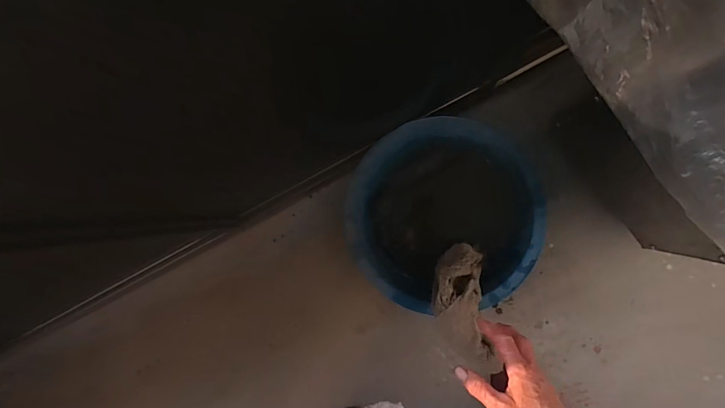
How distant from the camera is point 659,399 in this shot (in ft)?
2.587

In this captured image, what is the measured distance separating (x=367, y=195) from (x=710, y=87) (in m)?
0.552

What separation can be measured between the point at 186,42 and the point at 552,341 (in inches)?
39.98

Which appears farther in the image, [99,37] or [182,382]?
[182,382]

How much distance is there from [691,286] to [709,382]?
0.200 metres

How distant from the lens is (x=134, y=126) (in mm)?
846

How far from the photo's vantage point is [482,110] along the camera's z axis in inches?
32.30

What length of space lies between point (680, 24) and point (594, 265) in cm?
58.0

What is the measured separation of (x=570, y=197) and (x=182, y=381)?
1.087 m

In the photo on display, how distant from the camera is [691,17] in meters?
0.349

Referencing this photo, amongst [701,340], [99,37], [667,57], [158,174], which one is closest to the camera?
[667,57]

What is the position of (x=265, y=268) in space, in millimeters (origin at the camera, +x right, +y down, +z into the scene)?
(-266, 176, 1025)

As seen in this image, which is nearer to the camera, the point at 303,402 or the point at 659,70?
the point at 659,70

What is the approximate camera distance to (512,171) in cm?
74.8

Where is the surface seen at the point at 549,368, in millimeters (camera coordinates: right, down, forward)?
(404, 355, 810)

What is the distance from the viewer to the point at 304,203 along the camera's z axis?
89.2cm

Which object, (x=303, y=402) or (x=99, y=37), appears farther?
(x=303, y=402)

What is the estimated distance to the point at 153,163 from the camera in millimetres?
945

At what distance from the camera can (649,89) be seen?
1.281 feet

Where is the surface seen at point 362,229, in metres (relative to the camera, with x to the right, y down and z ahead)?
(0.001, 0.053, 0.783)

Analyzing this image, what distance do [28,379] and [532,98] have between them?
138.6 centimetres

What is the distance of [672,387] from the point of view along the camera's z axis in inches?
31.01

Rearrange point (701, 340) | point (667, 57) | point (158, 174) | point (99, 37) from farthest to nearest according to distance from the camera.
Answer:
1. point (158, 174)
2. point (701, 340)
3. point (99, 37)
4. point (667, 57)
